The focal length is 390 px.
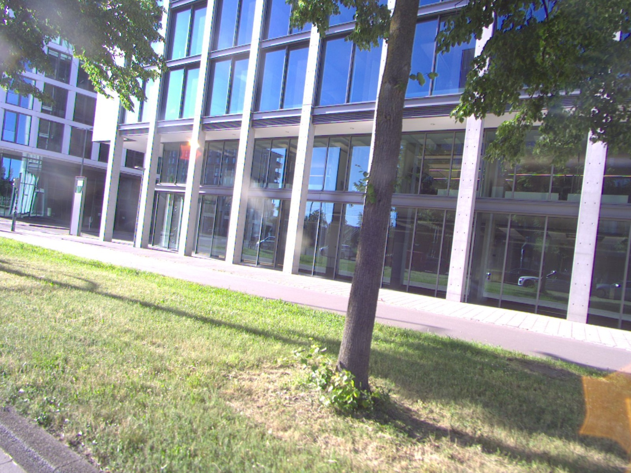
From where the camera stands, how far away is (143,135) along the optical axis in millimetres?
25200

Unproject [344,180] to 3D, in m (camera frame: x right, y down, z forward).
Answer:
(1.56, -2.81, 20.50)

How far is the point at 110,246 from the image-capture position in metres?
22.9

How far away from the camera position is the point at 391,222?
355 centimetres

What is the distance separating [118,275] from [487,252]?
12690mm

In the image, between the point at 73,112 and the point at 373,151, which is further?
the point at 73,112

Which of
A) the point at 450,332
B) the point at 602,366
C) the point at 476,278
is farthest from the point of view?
the point at 476,278

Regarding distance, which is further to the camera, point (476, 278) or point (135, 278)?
point (476, 278)

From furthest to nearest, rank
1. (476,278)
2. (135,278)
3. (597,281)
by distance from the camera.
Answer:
1. (476,278)
2. (597,281)
3. (135,278)

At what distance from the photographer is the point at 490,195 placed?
16.2 meters

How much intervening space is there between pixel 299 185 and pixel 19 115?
36.6 meters

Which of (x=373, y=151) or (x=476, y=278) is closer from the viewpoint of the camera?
(x=373, y=151)

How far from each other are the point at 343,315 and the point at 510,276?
839 centimetres

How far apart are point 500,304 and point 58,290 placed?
44.7 feet

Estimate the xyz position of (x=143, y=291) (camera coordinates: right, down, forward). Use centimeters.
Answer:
(-360, 111, 842)

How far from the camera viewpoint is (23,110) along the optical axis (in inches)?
1566

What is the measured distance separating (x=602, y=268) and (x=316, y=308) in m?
10.1

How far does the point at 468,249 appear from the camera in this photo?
44.0ft

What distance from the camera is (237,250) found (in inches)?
780

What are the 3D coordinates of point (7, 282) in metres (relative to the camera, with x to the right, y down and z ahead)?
(-5.70, 0.83, 7.63)

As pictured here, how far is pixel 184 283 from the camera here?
11337 millimetres

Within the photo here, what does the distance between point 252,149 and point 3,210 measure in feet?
122

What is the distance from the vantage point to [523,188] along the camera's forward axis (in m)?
24.4
